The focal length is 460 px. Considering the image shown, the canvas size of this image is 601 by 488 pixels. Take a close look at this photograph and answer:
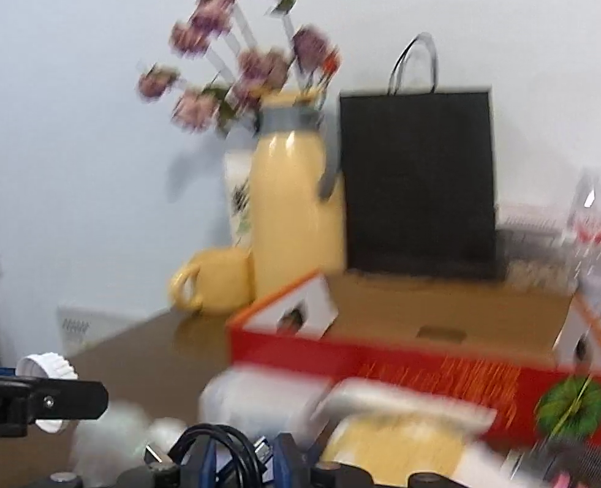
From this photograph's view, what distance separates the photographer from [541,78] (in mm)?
668

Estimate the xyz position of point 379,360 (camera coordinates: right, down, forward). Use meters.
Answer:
(0.061, 0.086, 0.334)

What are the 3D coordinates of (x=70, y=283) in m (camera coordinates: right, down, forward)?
(-0.692, 0.098, 1.258)

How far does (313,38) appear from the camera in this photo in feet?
2.100

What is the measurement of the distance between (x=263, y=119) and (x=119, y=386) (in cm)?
41.8

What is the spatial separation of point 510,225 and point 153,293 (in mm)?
858

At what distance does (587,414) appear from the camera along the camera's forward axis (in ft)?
0.894

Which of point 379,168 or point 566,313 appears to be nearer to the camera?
point 566,313

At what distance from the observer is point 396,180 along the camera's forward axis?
0.706 meters

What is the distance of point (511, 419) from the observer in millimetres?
299

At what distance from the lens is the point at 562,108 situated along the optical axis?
0.661 m

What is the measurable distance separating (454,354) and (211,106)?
563 mm

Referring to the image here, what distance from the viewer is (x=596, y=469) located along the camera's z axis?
0.804ft

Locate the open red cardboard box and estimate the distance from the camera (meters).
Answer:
(427, 362), 0.318 meters

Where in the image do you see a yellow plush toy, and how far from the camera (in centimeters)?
[397, 442], 20.7 centimeters

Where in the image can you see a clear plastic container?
(262,396)

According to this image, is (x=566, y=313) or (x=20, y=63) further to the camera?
(x=20, y=63)

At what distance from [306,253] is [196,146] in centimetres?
48.4

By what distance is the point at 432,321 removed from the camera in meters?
0.542

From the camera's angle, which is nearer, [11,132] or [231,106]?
[231,106]

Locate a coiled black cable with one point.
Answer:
(238, 472)
